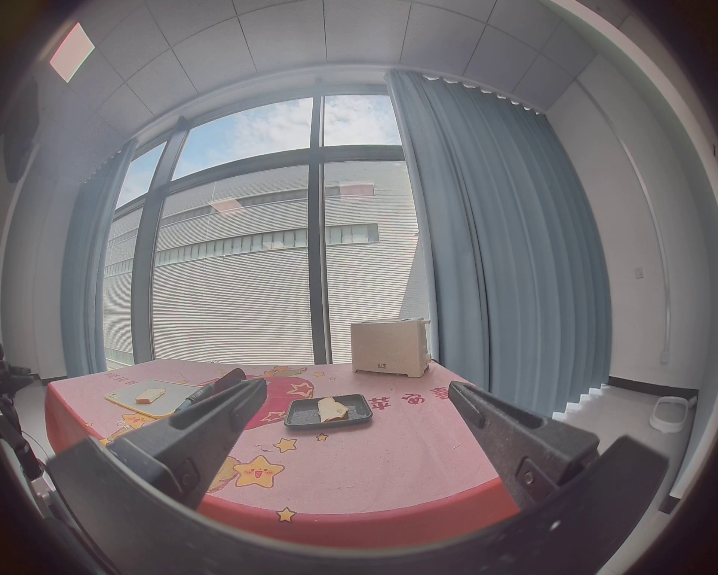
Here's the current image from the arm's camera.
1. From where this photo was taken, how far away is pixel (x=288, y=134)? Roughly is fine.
115 centimeters
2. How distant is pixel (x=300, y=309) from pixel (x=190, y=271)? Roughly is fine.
85 centimeters
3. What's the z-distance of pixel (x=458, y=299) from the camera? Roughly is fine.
83 centimeters
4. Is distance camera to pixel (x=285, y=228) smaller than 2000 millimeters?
Yes
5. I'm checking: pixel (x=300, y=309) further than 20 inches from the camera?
Yes
